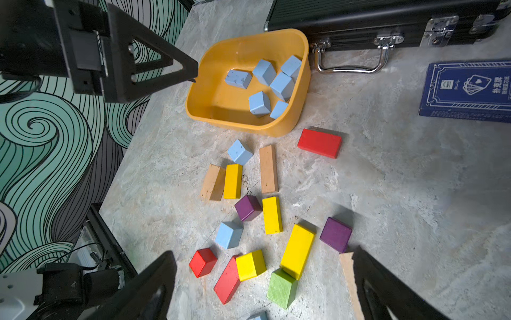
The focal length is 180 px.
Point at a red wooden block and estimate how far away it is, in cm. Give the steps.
Position in the image: (318, 142)
Endpoints: (300, 137), (339, 148)
Apparent size = sqrt((339 - 300)^2 + (148 - 137)^2) = 41 px
Actual size: about 5.9 cm
Distance from the camera = focal length * actual size / apparent size = 180 * 5.9 / 41 = 25.9 cm
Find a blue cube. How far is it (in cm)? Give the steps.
Position in the image: (229, 230)
Endpoints: (218, 231), (239, 239)
Apparent size = sqrt((239 - 218)^2 + (239 - 231)^2) = 22 px
Actual size: about 3.7 cm
Distance from the camera = focal length * actual size / apparent size = 180 * 3.7 / 22 = 30.3 cm
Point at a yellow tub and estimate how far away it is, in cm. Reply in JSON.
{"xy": [217, 102], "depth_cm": 41.4}
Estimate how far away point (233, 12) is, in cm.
47.8
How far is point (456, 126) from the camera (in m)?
0.216
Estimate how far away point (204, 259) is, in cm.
29.7
